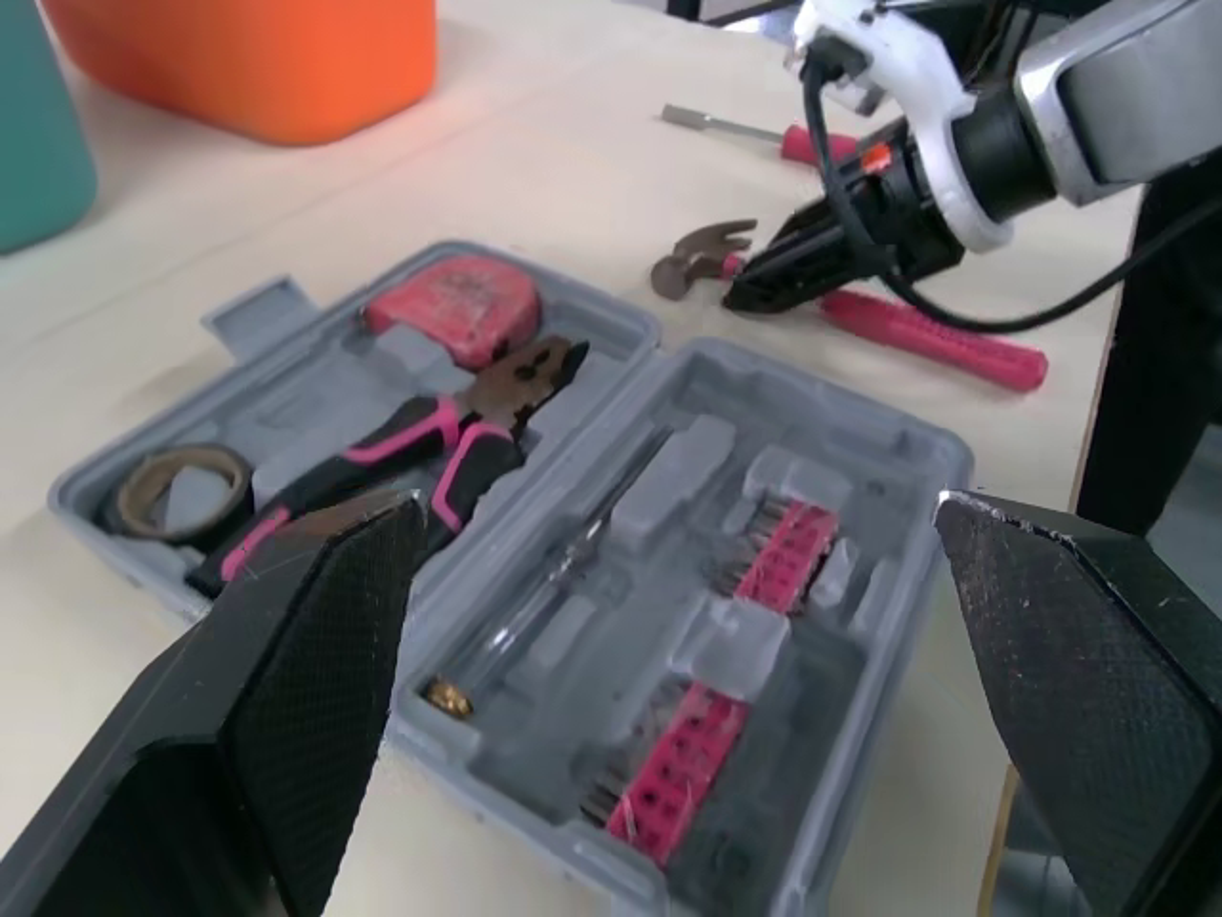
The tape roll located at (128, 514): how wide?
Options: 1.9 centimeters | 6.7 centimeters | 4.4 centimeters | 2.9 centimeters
4.4 centimeters
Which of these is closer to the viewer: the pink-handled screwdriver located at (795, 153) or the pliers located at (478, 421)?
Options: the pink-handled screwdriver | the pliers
the pliers
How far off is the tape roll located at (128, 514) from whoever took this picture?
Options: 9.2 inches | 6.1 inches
9.2 inches
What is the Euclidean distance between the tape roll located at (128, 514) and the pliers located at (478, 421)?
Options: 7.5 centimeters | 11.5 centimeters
11.5 centimeters
